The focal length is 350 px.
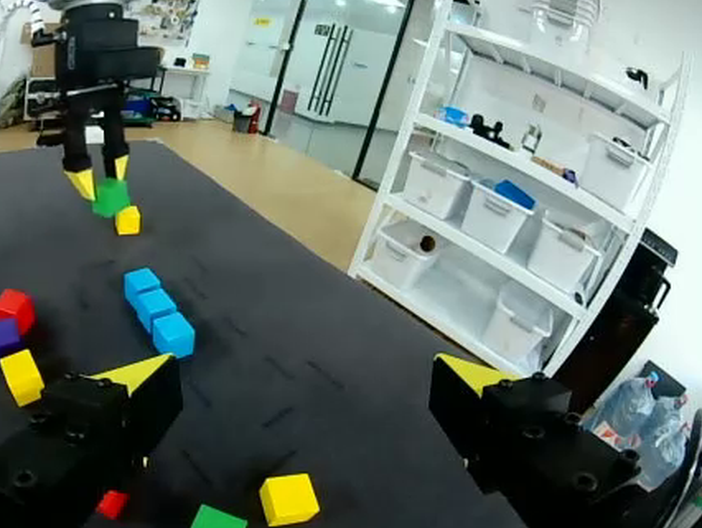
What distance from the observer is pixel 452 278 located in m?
1.977

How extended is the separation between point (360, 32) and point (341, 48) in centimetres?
28.6

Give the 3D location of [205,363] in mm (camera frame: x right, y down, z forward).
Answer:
(-132, 95, 294)

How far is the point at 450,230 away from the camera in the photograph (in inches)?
58.09

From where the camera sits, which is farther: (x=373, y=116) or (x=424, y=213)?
(x=373, y=116)

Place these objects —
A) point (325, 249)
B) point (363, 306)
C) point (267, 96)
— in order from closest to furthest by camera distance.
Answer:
1. point (363, 306)
2. point (325, 249)
3. point (267, 96)

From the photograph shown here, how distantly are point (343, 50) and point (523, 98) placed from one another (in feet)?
8.170

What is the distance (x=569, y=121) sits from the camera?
1433 millimetres

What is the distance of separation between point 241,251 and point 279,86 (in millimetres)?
4054

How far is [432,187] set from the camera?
59.01 inches

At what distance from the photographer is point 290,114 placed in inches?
154.09

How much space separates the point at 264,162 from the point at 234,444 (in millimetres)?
3298

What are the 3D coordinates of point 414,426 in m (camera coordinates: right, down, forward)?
(0.065, 0.160, 0.315)

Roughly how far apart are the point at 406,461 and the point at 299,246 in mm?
364

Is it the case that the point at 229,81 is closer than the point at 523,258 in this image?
No

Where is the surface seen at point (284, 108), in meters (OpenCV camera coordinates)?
(-0.798, -1.911, 3.925)

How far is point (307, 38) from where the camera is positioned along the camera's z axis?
11.341 feet

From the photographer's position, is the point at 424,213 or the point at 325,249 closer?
the point at 424,213

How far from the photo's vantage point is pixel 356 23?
10.197ft

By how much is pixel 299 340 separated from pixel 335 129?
12.004ft

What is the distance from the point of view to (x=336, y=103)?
11.716 feet

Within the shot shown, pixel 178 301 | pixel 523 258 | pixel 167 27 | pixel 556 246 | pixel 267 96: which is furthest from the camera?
pixel 267 96

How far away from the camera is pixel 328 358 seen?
360mm
